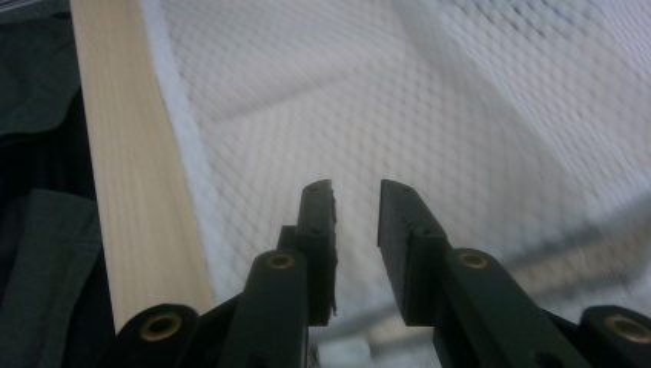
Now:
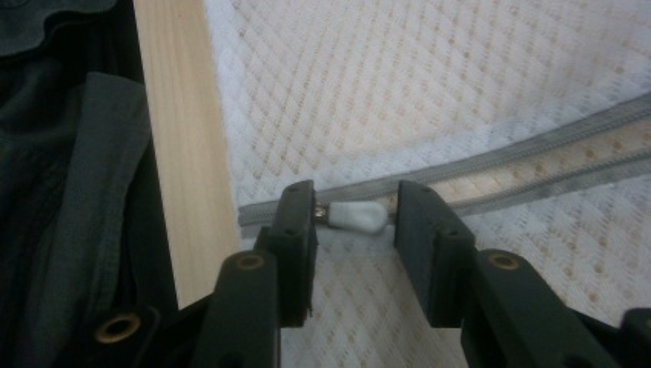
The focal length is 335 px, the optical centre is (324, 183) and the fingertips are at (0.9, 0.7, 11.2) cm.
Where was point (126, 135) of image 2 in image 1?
[73, 253]
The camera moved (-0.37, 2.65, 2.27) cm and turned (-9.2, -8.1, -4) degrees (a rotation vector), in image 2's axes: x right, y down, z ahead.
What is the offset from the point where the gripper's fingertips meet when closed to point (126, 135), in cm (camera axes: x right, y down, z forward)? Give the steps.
Match in image 1: (73, 253)
Lens distortion: small
Without the rotation = (73, 253) rotated by (9.2, 8.1, 4) degrees = (141, 180)
Shift in y = 180 − 135 = 45 px
Pixels from centre = 180 − 183 = -3 px
Depth = (focal length × move down − pixels from centre × move ahead) ÷ shift = (335 × 2.65 − (-3) × 2.27) ÷ 45 = (887.75 − (-6.81)) ÷ 45 = 894.56 ÷ 45 = 19.9 cm
Right of the camera = (x − centre x) × depth ÷ focal length = (126 − 324) × 19.9 ÷ 335 = -11.8 cm
Down from the camera = (y − centre y) × depth ÷ focal length = (135 − 183) × 19.9 ÷ 335 = -2.9 cm
From the fingertips = (right, down, depth) − fingertips = (-11.8, -2.9, 19.9) − (0.9, 0.7, 11.2) = (-12.7, -3.6, 8.7) cm
Would the fingertips close on that exact spot? no
